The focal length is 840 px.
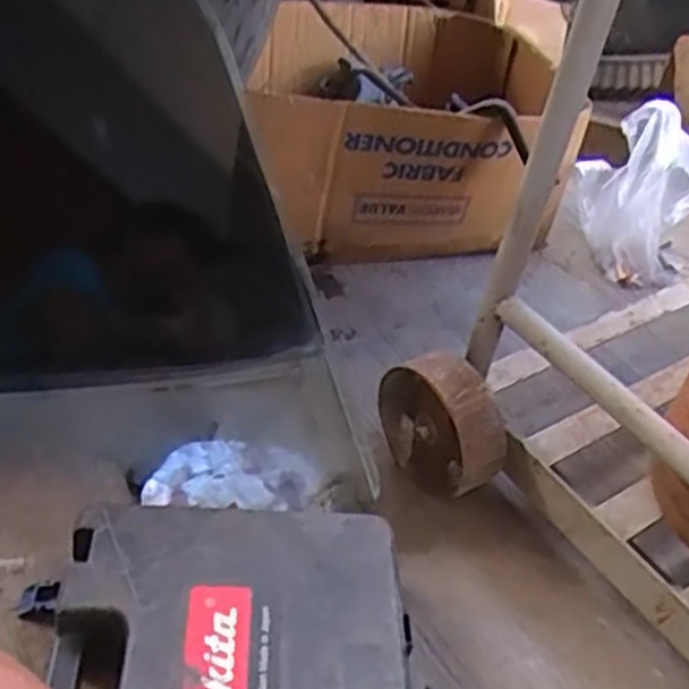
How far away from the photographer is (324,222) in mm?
1026

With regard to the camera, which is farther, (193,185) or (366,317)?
(193,185)

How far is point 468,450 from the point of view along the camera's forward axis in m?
0.765

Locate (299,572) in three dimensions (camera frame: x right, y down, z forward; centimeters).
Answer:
(-3.5, 18.2, 67.9)

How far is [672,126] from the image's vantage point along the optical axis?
1049 millimetres

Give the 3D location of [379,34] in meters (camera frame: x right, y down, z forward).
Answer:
(0.048, -0.435, 1.162)

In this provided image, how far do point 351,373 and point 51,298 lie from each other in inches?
22.01

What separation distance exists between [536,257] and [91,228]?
712 mm

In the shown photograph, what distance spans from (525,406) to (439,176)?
292 mm

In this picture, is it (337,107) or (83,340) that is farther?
(83,340)

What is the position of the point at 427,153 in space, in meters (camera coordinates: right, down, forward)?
(0.097, -0.223, 0.971)

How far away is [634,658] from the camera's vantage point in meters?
0.742

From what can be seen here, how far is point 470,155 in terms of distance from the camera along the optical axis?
3.226 feet

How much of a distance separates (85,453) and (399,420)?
0.311 metres

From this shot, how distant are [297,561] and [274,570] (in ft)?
0.068

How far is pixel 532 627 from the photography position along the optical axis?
0.755 meters

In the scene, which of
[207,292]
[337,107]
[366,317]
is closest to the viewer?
[337,107]

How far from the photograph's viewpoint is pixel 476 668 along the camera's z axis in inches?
28.63

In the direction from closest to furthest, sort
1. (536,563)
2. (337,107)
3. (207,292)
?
(536,563) → (337,107) → (207,292)

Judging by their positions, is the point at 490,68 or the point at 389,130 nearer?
the point at 389,130

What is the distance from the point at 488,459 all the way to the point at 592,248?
0.474 metres

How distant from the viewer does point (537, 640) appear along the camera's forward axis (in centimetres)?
74.6

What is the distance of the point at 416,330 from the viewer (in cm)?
100.7
